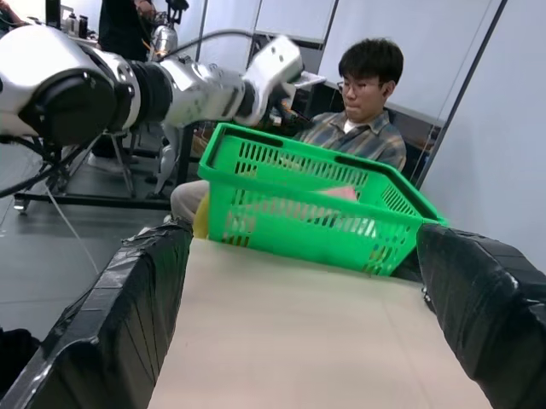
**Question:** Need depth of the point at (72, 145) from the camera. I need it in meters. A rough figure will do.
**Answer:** 0.27 metres

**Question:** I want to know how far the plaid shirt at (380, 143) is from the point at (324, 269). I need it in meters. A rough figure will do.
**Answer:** 0.62 metres

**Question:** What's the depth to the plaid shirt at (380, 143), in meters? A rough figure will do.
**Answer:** 1.03 metres

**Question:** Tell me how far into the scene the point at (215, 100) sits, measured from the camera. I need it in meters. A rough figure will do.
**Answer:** 0.41 metres

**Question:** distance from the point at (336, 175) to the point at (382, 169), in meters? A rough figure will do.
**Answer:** 0.11 metres

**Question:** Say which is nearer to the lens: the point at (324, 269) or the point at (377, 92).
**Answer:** the point at (324, 269)

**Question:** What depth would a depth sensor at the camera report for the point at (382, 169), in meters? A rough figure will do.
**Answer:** 0.77 metres

